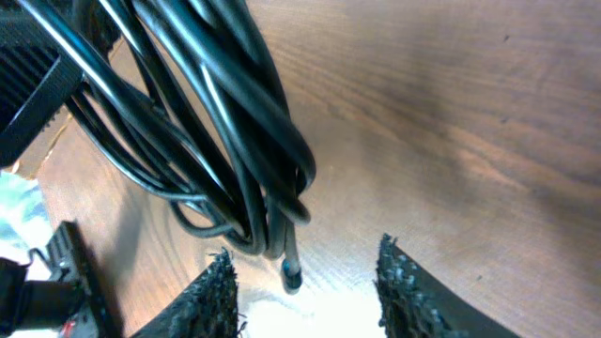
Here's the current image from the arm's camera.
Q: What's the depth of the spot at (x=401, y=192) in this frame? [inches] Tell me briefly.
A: Relative to the camera, the spot at (x=401, y=192) sits at a depth of 10.8 in.
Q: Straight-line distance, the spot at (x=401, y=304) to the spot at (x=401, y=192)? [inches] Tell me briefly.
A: Between the spot at (x=401, y=304) and the spot at (x=401, y=192), the distance is 8.7 in.
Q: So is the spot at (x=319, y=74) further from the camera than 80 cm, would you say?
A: no
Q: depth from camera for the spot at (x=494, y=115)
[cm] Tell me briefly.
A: The camera is separated from the spot at (x=494, y=115) by 25.6 cm.
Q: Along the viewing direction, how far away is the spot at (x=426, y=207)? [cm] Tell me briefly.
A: The z-distance from the camera to the spot at (x=426, y=207) is 25.9 cm.
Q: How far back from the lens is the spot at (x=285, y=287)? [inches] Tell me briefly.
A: From the viewpoint of this photo, the spot at (x=285, y=287) is 11.9 in away.
